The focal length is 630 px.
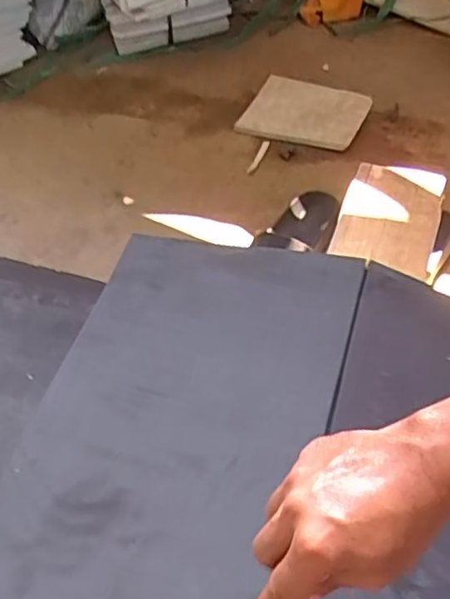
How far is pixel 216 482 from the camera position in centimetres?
52.9

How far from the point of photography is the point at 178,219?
1094 millimetres

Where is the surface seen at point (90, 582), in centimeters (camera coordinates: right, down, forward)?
(-10.8, 22.9, 50.0)

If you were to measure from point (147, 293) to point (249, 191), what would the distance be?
1.629 feet

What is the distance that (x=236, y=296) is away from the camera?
67.8 centimetres

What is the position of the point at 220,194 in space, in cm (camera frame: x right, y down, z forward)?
(-0.9, -19.0, 114.6)

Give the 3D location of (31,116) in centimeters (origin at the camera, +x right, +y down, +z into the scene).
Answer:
(-40.6, -38.4, 131.7)

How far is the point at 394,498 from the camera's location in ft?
1.192

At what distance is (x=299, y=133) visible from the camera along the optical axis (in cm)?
118.3

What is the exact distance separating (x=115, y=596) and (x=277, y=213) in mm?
765

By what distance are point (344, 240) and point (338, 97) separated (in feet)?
1.758

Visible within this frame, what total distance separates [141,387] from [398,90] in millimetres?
934

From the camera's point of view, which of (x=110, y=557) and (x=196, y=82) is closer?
(x=110, y=557)

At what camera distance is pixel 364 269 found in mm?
684

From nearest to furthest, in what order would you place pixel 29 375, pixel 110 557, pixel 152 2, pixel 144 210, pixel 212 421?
pixel 110 557, pixel 212 421, pixel 29 375, pixel 144 210, pixel 152 2

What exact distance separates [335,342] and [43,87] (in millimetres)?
1031

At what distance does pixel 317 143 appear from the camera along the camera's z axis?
1.177 meters

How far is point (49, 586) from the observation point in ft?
1.663

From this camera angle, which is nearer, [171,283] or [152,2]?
[171,283]

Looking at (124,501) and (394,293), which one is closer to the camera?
(124,501)

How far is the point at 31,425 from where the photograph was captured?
621mm

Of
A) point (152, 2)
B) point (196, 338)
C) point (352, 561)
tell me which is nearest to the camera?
point (352, 561)

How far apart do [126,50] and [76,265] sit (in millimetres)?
638
